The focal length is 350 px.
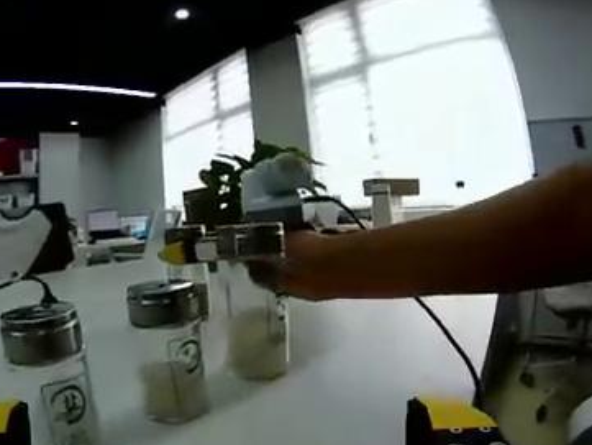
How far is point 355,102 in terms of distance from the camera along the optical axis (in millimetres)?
2596

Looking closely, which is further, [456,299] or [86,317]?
[456,299]

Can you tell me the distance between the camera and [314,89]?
9.247ft

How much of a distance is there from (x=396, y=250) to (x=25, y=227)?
1232 millimetres

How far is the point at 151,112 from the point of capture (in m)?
4.417

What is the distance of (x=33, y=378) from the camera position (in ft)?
0.365

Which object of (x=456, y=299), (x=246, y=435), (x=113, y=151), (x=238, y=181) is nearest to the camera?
(x=246, y=435)

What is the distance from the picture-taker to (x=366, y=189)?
1.881 m

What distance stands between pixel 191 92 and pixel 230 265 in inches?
162.86

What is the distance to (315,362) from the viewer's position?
286 mm

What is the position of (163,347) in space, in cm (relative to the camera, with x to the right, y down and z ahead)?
(-7.6, 7.3, 18.2)

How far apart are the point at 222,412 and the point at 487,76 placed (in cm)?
249.0

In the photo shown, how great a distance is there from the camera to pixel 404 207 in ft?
7.855

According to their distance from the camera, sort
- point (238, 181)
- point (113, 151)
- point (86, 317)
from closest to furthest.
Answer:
point (86, 317)
point (238, 181)
point (113, 151)

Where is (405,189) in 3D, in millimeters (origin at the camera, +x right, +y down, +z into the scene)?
(616, -187, 1853)

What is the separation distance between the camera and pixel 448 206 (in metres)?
2.199

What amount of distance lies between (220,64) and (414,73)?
2187 mm

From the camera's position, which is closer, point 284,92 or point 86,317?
point 86,317

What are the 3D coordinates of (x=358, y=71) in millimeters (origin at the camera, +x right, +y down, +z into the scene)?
(540, -1194, 2551)

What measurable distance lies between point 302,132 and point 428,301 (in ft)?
8.401

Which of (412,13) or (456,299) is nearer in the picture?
(456,299)

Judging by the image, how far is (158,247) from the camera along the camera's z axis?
7.775 feet

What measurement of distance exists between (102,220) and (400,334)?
3.325m
